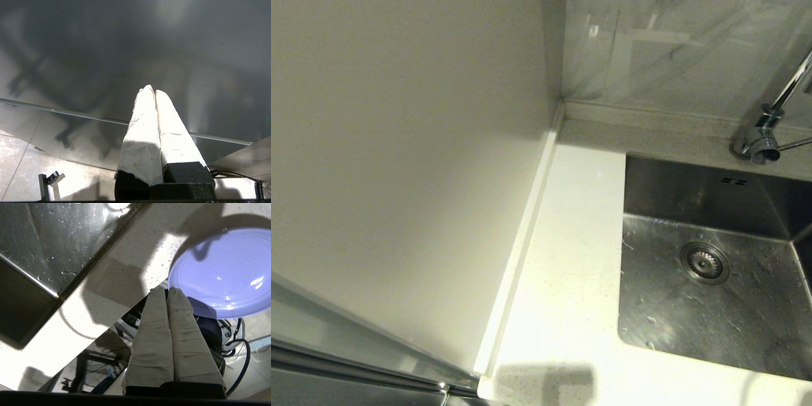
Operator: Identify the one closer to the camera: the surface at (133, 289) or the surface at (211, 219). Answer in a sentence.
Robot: Of the surface at (133, 289) and the surface at (211, 219), the one in front from the camera's view is the surface at (211, 219).
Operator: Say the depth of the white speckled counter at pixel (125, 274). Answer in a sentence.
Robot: The depth of the white speckled counter at pixel (125, 274) is 31.3 centimetres.
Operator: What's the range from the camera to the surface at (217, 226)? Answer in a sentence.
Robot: The estimated depth of the surface at (217, 226) from the camera is 25.6 centimetres.
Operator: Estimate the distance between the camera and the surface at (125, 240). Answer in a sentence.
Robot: In this image, the depth of the surface at (125, 240) is roughly 28.6 centimetres.
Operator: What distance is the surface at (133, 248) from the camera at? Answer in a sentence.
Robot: The range from the camera to the surface at (133, 248) is 29.0 centimetres.
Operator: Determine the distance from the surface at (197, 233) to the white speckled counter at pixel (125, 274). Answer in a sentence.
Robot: The segment joining the surface at (197, 233) and the white speckled counter at pixel (125, 274) has a length of 13.0 centimetres.
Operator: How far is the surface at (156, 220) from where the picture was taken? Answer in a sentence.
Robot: The photo places the surface at (156, 220) at a depth of 26.5 centimetres.
